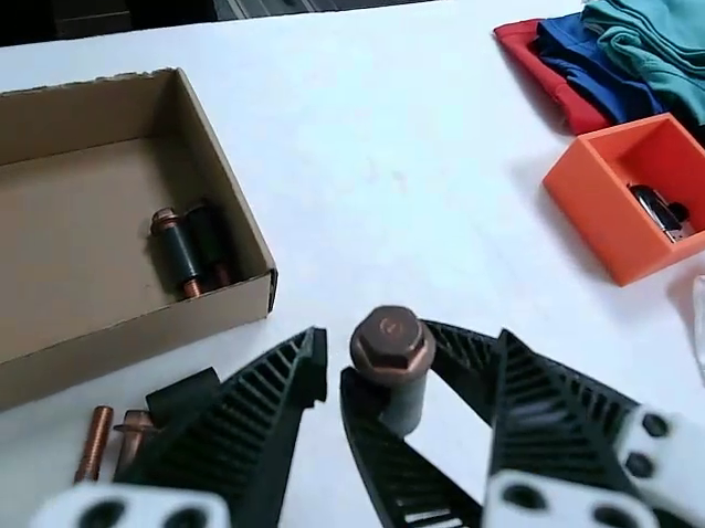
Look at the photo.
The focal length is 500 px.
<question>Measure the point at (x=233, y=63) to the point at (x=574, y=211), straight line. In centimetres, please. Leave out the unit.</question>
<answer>29</answer>
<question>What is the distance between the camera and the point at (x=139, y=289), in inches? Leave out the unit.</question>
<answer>11</answer>
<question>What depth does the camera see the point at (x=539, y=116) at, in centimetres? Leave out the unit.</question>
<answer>44</answer>
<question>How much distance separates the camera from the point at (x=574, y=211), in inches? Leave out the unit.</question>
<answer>15</answer>
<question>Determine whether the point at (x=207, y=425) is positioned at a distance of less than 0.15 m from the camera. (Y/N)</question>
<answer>Y.</answer>
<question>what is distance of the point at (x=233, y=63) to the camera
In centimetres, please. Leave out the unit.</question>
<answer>41</answer>
